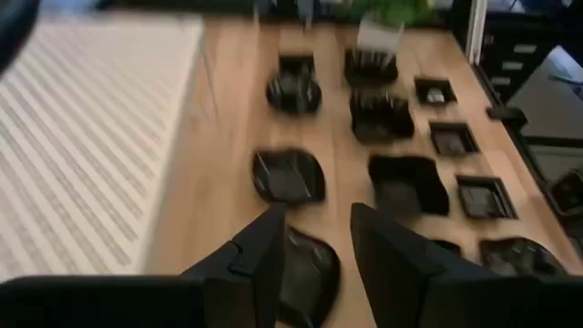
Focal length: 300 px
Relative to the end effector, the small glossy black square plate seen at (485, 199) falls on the right.
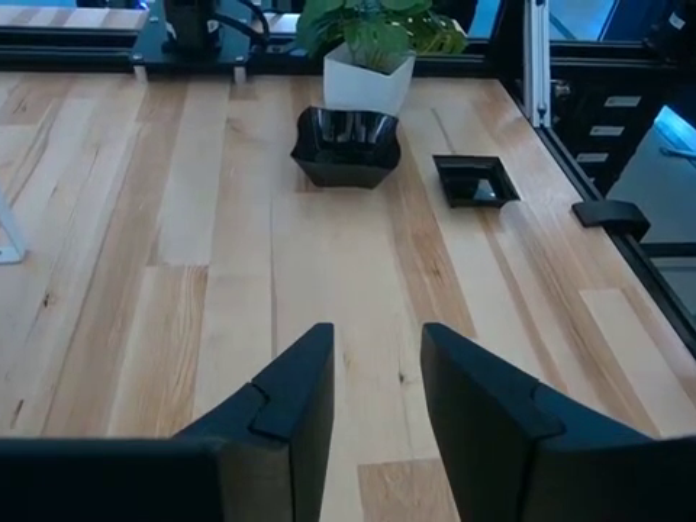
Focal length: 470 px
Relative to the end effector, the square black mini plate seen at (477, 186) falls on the right.
